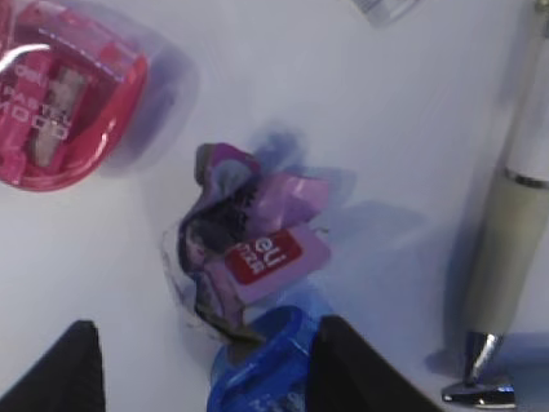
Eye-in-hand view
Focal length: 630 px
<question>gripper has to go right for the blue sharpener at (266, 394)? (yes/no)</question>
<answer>Yes.</answer>
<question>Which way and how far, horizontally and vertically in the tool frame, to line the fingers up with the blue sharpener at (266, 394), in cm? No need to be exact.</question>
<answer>It's 2cm right and 3cm down.</answer>
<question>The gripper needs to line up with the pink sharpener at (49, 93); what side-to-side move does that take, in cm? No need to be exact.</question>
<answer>It's 3cm left.</answer>
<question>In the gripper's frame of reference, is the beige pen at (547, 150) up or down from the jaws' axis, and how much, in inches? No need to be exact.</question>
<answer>Move 1in up.</answer>
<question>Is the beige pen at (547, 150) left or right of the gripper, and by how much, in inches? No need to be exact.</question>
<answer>That's 3in right.</answer>
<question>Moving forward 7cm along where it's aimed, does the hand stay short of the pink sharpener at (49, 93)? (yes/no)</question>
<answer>No.</answer>
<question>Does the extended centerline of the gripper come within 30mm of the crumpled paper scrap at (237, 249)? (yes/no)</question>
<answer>Yes.</answer>
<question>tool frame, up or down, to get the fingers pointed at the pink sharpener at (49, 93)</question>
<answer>Move the gripper up.</answer>
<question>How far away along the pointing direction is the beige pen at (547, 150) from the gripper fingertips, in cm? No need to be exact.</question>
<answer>I'd say 3cm.</answer>
